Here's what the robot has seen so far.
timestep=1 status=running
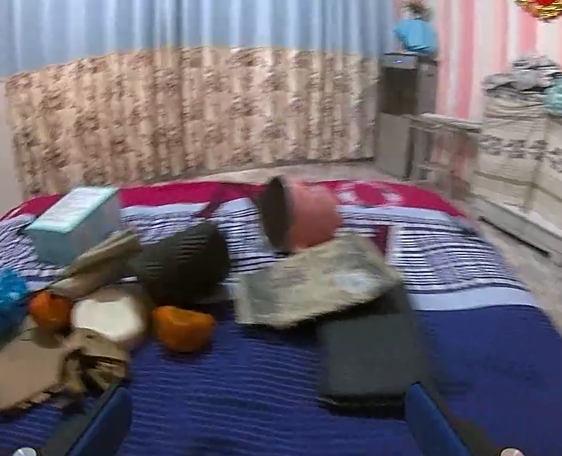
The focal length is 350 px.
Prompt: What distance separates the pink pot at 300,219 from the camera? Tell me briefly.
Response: Estimated at 333 mm.

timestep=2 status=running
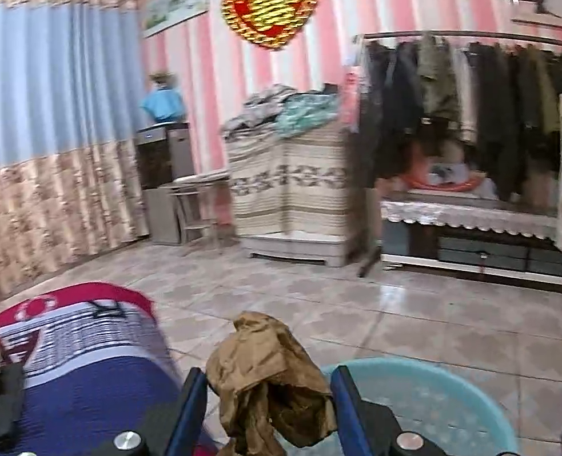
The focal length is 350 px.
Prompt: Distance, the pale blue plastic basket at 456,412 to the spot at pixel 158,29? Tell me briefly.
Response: Just about 3496 mm.

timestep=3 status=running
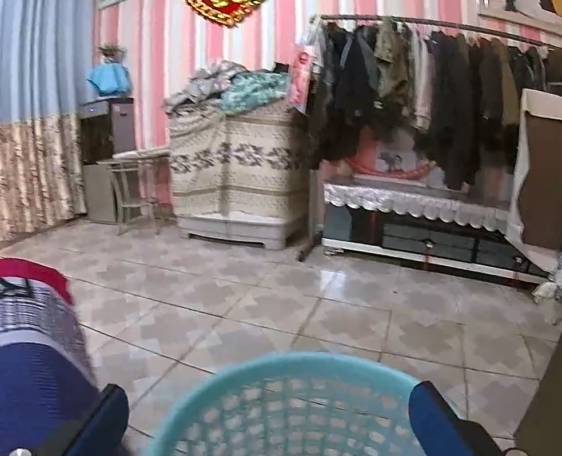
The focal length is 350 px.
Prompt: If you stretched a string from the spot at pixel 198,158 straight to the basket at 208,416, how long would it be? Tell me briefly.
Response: My estimate is 1882 mm.

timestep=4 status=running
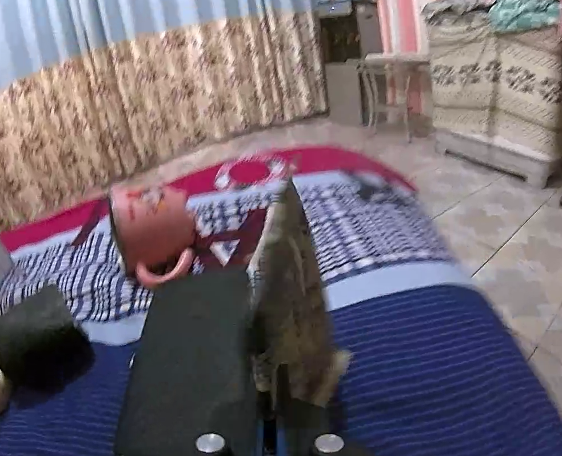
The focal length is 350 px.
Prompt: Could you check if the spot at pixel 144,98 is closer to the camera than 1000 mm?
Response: No.

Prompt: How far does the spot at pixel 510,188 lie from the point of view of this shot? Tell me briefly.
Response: It's roughly 1482 mm from the lens.

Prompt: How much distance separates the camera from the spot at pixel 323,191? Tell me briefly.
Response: 368 mm or so.

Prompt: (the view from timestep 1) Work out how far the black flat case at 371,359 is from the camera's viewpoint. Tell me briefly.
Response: 210 mm.

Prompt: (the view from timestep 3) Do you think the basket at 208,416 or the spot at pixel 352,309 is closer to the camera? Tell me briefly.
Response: The basket at 208,416 is closer.

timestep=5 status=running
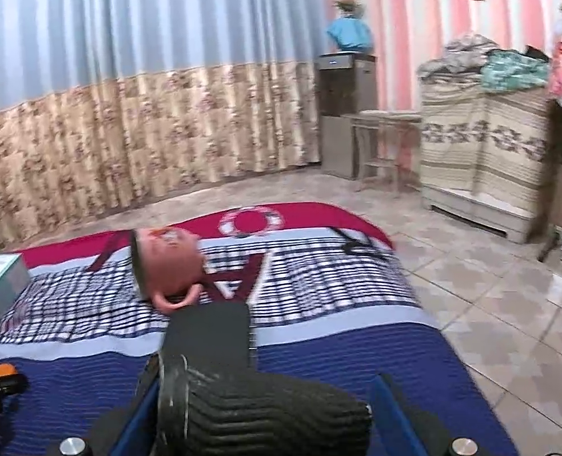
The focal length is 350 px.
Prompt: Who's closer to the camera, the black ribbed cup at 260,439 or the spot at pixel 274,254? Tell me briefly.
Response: The black ribbed cup at 260,439 sits closer.

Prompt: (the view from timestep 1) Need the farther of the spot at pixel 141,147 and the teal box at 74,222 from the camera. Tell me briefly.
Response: the spot at pixel 141,147

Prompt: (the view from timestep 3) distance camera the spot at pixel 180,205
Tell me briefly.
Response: Around 2139 mm.

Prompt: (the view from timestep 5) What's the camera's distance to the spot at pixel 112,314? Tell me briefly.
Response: Roughly 335 mm.

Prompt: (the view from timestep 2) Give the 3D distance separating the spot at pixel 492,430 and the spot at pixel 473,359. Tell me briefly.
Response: Roughly 992 mm.

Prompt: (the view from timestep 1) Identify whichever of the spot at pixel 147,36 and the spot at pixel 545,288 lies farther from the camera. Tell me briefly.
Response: the spot at pixel 147,36

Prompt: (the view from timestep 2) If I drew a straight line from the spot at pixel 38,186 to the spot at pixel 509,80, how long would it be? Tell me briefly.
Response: 3071 mm

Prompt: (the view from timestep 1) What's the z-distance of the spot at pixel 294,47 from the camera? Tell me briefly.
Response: Looks like 2437 mm.

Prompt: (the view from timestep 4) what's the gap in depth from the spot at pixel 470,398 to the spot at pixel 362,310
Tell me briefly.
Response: The spot at pixel 362,310 is 66 mm farther back.

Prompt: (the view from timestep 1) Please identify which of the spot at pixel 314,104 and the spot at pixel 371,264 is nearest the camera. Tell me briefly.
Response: The spot at pixel 371,264 is closer.

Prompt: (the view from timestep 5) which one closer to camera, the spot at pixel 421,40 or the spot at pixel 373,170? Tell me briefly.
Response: The spot at pixel 421,40 is nearer.

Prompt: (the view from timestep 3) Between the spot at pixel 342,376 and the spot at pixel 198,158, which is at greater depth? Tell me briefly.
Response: That's the spot at pixel 198,158.

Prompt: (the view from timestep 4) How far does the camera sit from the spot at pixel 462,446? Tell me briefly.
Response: The spot at pixel 462,446 sits about 135 mm away.

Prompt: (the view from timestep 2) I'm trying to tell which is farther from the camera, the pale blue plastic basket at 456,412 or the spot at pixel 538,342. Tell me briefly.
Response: I think the spot at pixel 538,342.

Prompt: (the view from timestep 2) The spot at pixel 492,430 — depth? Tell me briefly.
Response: I'd estimate 250 mm.

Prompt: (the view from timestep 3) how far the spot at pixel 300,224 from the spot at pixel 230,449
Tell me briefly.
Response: I'd say 1909 mm.

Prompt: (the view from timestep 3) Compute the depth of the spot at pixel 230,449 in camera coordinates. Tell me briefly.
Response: Depth: 286 mm.

